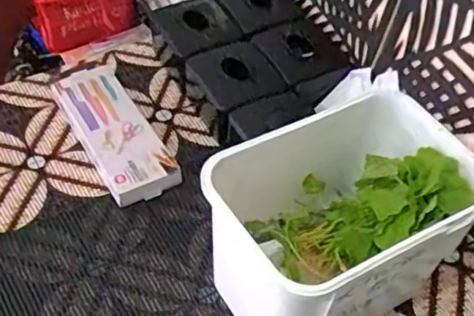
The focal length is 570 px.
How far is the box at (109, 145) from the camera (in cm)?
85.6
